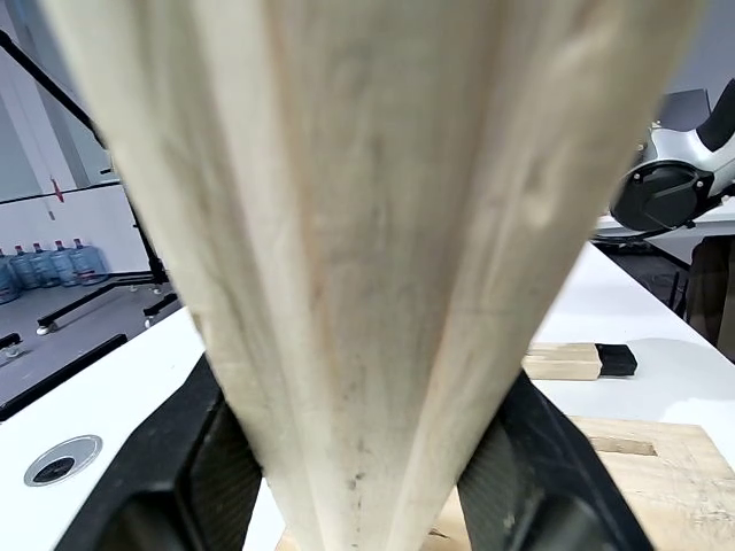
the held leg at pixel [368, 230] z distance from camera ... 4.0 cm
pixel [641, 488] observed depth ... 19.3 cm
pixel [99, 397] camera range ... 39.6 cm
camera-to-pixel [402, 145] distance ... 3.5 cm
nearer to lens (pixel [612, 374] / pixel [364, 494]) ... pixel [364, 494]
camera depth of pixel [326, 232] ... 4.0 cm
